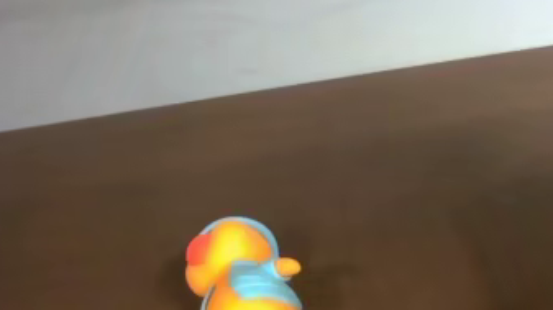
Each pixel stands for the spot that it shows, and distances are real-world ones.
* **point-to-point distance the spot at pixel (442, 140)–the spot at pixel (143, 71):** 346 mm
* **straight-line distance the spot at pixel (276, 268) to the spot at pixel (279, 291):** 20 mm
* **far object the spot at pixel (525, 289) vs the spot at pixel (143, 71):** the spot at pixel (143, 71)
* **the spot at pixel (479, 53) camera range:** 617 mm
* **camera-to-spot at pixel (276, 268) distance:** 302 mm
